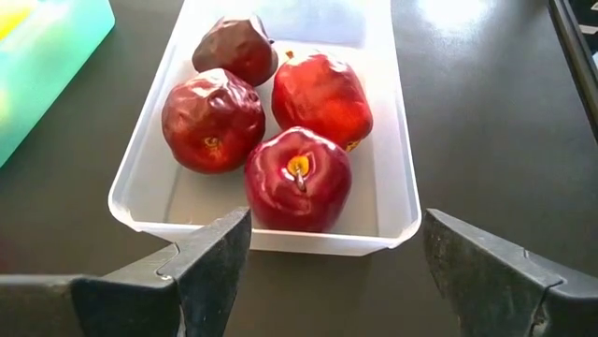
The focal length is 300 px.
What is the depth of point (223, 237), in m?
0.08
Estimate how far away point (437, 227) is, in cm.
9.2
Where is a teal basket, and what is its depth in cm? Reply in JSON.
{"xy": [47, 50], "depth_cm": 26.3}
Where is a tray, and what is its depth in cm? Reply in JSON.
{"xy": [166, 199], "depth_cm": 24.1}
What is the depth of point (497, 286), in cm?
6.8
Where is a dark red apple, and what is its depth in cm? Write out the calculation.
Location: (297, 168)
Opposite edges: (245, 179), (350, 179)
Size in pixels = 350 - 245 = 105 px
Real size: about 6.5 cm
Depth = focal length * real size / size in pixels = 300 * 6.5 / 105 = 18.6 cm
